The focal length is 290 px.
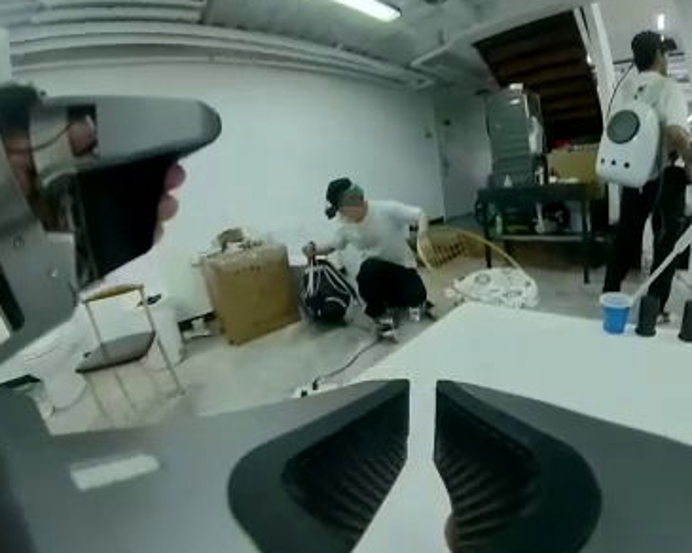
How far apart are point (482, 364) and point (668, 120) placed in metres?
1.322

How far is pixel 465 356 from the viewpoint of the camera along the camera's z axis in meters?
0.551

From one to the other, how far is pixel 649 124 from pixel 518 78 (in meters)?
2.788

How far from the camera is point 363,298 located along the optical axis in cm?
199.3

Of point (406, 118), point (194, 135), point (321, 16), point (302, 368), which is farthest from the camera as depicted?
point (406, 118)

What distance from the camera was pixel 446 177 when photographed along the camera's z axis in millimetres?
4182

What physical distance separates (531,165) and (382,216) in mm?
1849

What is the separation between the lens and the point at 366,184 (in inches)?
135.28

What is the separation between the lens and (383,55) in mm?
2960

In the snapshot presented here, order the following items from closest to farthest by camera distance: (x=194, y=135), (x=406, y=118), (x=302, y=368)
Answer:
(x=194, y=135) → (x=302, y=368) → (x=406, y=118)

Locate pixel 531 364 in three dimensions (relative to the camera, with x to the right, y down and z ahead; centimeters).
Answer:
(33.8, 17.8, 45.6)

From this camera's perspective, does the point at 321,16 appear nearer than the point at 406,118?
Yes

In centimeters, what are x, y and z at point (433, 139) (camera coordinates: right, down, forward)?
(127.2, -212.0, 392.4)

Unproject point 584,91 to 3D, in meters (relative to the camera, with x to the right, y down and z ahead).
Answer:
(2.806, -2.261, 2.230)

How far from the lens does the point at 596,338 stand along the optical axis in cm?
44.4

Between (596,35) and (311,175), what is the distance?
10.978ft

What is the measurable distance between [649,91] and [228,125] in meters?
3.163

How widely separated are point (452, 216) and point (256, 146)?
3132mm

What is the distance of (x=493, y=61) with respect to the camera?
2.537 m

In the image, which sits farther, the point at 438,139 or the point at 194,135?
the point at 438,139

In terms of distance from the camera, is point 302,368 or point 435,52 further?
point 435,52

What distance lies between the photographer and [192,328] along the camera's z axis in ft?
8.509

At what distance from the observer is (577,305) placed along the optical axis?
4.906 feet
